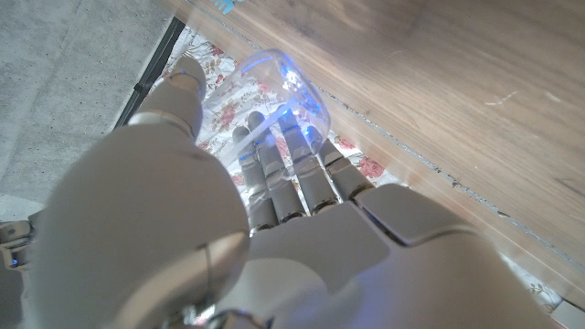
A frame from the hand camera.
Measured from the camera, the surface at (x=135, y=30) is 668 mm away.
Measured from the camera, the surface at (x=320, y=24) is 157 mm away.
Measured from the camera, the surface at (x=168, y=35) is 727 mm away.
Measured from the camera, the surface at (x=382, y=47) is 134 mm away.
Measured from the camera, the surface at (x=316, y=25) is 162 mm away.
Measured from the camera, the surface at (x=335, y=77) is 227 mm away.
